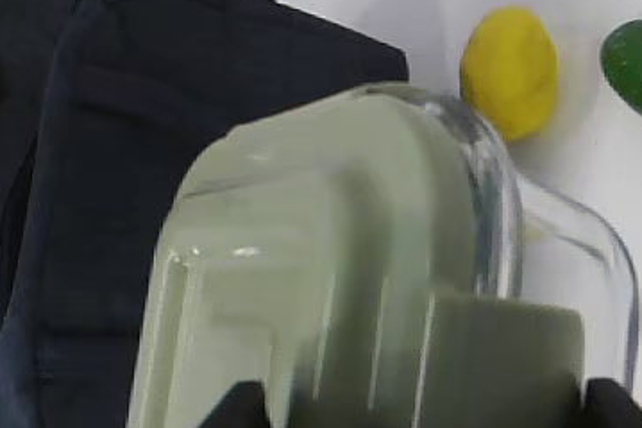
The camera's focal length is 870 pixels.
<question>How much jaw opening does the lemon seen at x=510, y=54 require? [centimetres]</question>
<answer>5</answer>
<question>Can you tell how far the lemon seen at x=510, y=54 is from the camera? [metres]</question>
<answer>0.43</answer>
